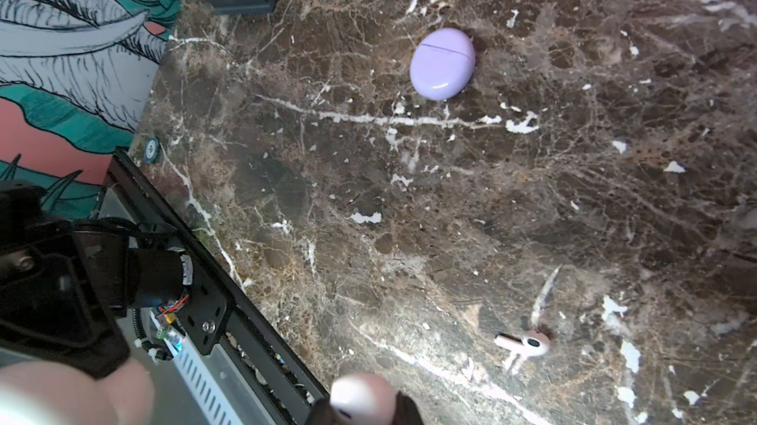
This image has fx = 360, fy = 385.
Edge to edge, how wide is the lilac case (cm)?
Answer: 4.7 cm
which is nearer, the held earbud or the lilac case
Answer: the held earbud
